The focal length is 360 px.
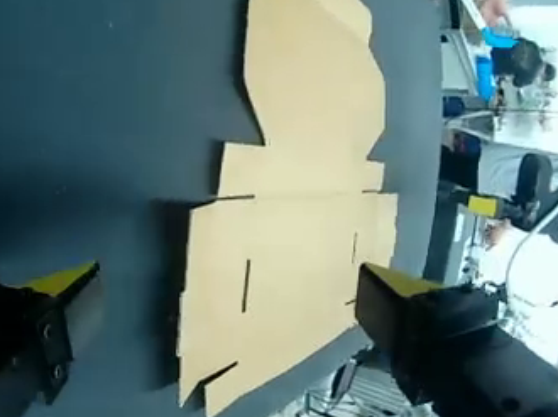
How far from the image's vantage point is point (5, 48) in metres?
0.110

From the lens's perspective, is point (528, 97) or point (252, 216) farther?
point (528, 97)

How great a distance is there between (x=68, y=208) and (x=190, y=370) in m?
0.152

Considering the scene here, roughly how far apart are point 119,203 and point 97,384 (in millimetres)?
115

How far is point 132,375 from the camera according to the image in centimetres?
19.9

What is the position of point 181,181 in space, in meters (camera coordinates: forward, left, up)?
(0.207, 0.058, 0.016)

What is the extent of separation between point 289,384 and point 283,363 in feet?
0.151

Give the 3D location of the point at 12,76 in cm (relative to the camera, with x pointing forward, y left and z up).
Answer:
(11.7, 11.7, 5.4)

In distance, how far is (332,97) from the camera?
1.107 feet

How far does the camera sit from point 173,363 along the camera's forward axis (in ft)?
0.739

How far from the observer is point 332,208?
366 mm

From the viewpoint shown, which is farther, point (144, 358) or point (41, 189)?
point (144, 358)

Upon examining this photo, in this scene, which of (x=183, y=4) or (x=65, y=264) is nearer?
(x=65, y=264)

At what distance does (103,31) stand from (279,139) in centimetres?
16.1

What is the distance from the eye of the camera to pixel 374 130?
0.432 metres

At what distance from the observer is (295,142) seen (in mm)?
295

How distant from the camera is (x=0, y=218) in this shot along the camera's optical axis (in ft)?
0.409

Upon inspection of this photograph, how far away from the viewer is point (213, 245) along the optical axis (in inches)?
9.31

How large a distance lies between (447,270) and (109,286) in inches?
49.62

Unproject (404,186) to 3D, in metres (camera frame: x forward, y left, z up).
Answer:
(0.569, -0.210, 0.030)

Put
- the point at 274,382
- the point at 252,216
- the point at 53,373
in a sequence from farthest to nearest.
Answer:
the point at 274,382 → the point at 252,216 → the point at 53,373

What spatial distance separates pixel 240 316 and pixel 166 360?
2.89 inches

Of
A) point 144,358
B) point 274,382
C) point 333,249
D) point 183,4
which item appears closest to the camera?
point 183,4
